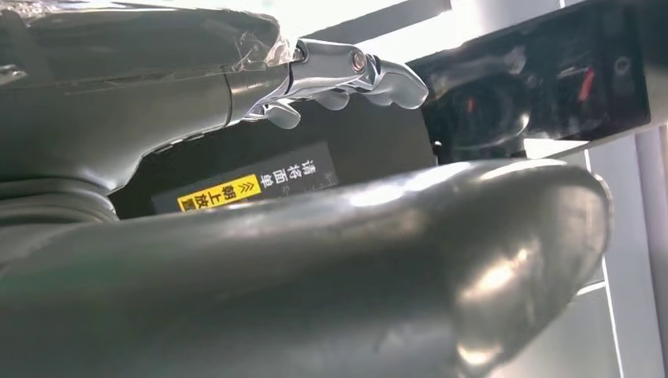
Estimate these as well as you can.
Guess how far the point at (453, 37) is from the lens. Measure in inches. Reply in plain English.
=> In this image, the depth of the point at (453, 37) is roughly 79 inches.
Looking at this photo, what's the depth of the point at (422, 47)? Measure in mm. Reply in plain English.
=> The distance between the lens and the point at (422, 47) is 2029 millimeters.
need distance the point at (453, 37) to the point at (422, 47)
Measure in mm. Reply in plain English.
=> Straight-line distance, the point at (453, 37) to the point at (422, 47): 191 millimeters.
